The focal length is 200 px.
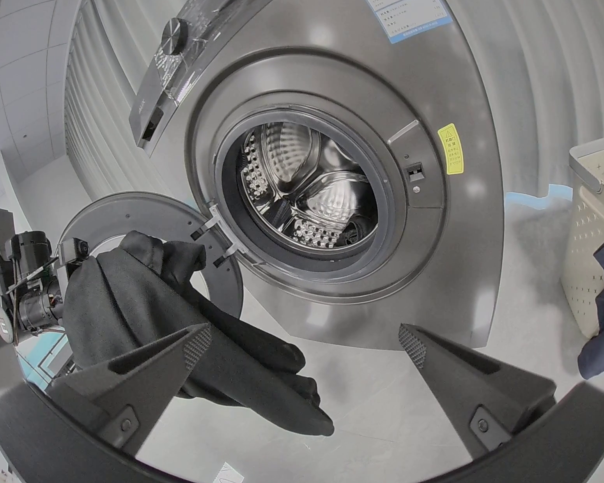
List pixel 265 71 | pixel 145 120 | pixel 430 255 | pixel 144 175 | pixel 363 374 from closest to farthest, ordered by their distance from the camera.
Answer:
pixel 265 71, pixel 430 255, pixel 145 120, pixel 363 374, pixel 144 175

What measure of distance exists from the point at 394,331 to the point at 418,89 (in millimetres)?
455

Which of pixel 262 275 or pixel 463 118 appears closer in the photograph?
pixel 463 118

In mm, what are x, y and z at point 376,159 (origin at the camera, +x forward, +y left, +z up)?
(216, -88, 95)

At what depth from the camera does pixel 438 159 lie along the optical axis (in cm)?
18.4

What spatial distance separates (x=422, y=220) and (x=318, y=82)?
0.694 feet

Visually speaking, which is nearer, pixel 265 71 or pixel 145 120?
pixel 265 71

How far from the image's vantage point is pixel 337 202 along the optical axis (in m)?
0.63

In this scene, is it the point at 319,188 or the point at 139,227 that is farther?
the point at 319,188

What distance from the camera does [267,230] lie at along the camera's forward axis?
0.47 metres

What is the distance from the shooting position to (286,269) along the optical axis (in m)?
0.44

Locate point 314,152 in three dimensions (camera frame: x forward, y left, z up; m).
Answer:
(0.525, -0.036, 0.245)

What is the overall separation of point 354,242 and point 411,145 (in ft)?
0.80

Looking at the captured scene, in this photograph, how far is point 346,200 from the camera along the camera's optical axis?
2.026 feet

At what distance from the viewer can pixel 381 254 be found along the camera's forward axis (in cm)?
30.0

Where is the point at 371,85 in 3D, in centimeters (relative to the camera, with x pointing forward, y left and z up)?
(16.7, -7.2, 15.9)

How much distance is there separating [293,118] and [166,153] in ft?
1.02

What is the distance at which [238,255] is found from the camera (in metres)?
0.48

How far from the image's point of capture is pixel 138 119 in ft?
1.03

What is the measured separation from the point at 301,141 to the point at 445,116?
1.440ft

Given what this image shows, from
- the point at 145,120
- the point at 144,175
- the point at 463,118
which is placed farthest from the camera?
the point at 144,175

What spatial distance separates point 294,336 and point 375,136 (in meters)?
0.67

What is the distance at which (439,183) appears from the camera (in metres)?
0.20
